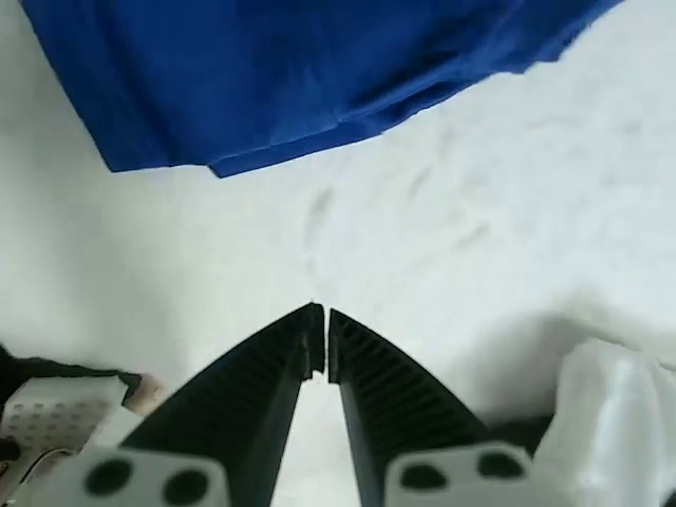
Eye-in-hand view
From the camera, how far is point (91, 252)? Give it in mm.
Somewhere near 222 millimeters.

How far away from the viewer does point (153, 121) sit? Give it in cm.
Approximately 18.7 centimeters.

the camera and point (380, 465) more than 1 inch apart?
yes

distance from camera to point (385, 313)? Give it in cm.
Around 23.2 centimeters.

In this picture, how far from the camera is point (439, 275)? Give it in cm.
I'd estimate 22.3 centimeters.

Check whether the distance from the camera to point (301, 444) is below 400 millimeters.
yes

